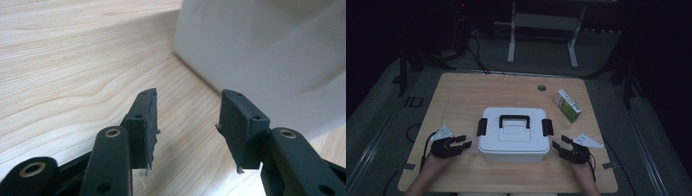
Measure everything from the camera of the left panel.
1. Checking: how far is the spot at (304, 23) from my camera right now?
10.3 cm.
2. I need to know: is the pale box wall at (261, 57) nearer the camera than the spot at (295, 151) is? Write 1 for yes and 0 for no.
0
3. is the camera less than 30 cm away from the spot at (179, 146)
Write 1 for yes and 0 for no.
1
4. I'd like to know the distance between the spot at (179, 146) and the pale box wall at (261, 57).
9.1 cm.
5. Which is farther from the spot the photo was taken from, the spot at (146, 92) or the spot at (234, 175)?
The spot at (234, 175).
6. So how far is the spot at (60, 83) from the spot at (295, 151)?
16.5 cm.
